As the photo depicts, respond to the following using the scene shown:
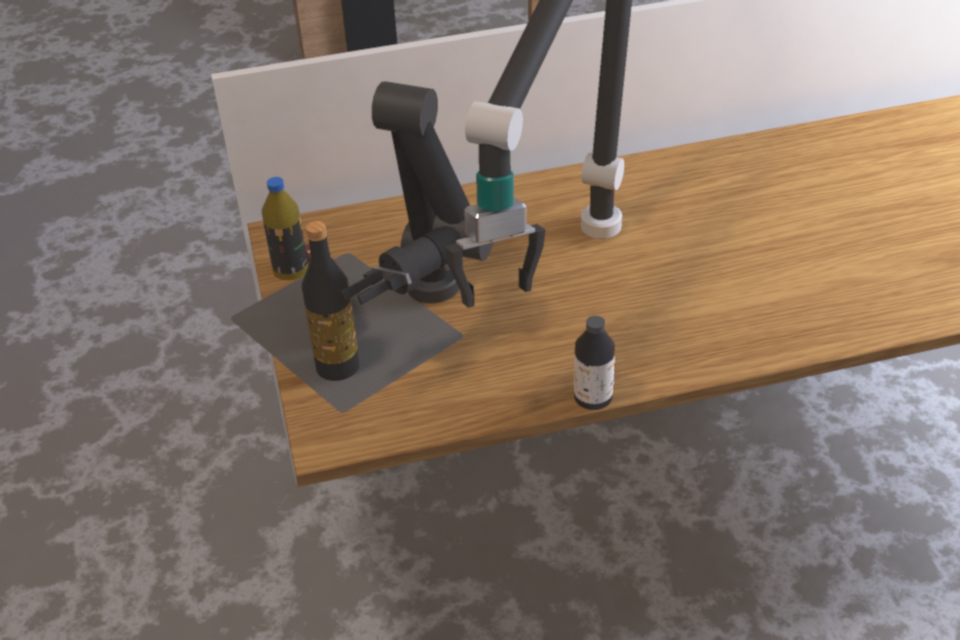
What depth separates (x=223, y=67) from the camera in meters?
4.586

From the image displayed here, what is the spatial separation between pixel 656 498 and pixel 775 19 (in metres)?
1.147

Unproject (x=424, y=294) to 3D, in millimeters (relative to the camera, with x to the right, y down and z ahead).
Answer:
(-100, -46, 2228)

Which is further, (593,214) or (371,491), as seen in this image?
(371,491)

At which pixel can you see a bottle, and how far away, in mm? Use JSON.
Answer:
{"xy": [328, 311], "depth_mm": 1999}

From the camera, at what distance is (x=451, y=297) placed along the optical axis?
2.248 meters

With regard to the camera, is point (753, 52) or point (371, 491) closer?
point (753, 52)

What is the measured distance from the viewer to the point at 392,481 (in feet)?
9.949

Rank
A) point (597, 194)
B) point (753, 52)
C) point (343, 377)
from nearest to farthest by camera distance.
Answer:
point (343, 377), point (597, 194), point (753, 52)

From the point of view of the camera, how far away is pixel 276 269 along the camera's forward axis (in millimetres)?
2301

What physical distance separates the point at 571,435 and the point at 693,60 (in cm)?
103.9

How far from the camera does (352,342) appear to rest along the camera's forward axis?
207.2 cm

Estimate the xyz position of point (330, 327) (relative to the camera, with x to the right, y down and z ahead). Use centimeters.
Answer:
(-24.5, 1.2, 202.1)

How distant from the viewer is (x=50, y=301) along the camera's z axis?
141.82 inches

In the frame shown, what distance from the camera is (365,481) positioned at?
9.960ft

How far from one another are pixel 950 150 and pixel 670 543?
1.064m

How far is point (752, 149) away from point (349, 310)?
101.5cm

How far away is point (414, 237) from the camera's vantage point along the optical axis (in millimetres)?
2171
